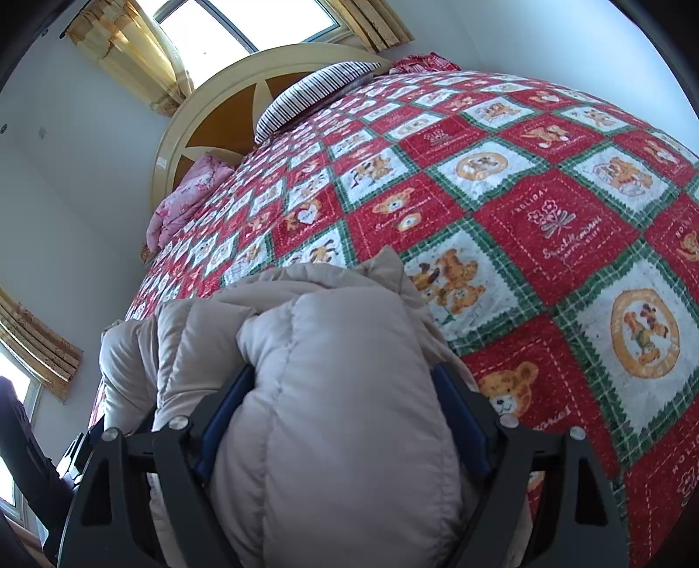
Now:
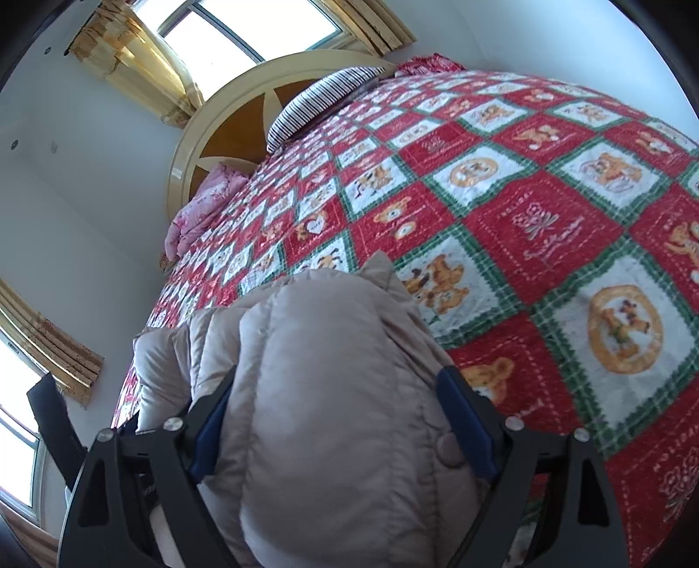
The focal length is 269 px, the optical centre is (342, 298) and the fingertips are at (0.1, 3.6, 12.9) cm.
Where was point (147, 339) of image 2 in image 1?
[113, 333]
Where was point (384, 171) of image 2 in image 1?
[383, 161]
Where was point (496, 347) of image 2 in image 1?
[518, 350]
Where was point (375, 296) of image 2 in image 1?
[402, 305]
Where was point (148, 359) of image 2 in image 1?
[113, 355]
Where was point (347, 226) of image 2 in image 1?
[343, 216]
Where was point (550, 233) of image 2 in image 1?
[567, 232]
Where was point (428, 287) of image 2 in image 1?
[439, 283]
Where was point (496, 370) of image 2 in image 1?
[520, 376]
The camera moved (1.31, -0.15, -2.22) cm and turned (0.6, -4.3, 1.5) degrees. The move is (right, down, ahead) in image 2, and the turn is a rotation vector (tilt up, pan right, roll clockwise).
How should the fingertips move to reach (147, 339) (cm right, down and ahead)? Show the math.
In image 1: (113, 333)
Lens distortion: too large to triangulate
Depth by eye ≈ 18.3 cm
Right of the camera ≈ -16.6 cm
Down from the camera ≈ 3.5 cm
Offset = (right, down, depth) - fingertips = (-16.6, 3.5, 18.3) - (0.1, 3.6, 12.9) = (-16.7, -0.1, 5.4) cm
Would closing now pinch that exact spot? no
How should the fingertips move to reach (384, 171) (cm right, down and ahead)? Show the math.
In image 1: (383, 161)
Lens distortion: large, but it mostly cancels out here
With the camera's turn undone = (383, 161) rotated by (-0.6, 4.3, -1.5) degrees = (400, 161)
Disparity in x = 400 - 384 = 16 px
Pixels from centre = 400 - 342 = 58 px
Depth = (focal length * move right - pixels from centre * move ahead) / disparity = (269 * 1.31 - 58 * (-2.22)) / 16 = (352.39 - (-128.76)) / 16 = 481.15 / 16 = 30.1 cm
Right of the camera ≈ 5.2 cm
Down from the camera ≈ -15.7 cm
Offset = (right, down, depth) - fingertips = (5.2, -15.7, 30.1) - (0.1, 3.6, 12.9) = (5.1, -19.3, 17.2) cm
Would closing now pinch that exact spot? no
